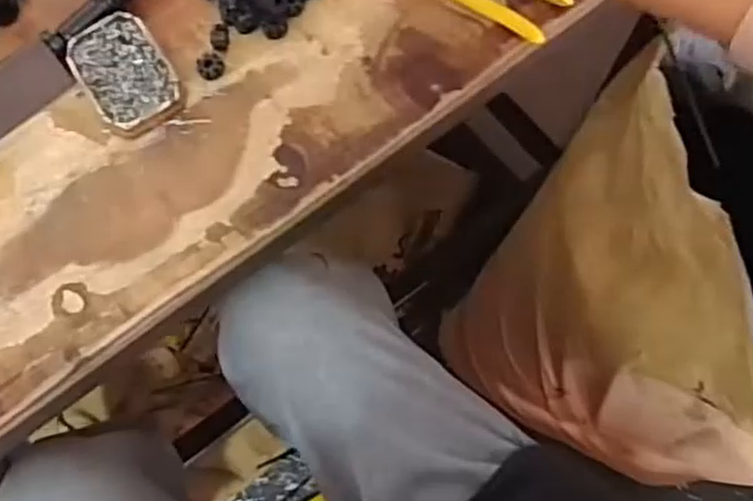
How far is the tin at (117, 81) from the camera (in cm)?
53.8
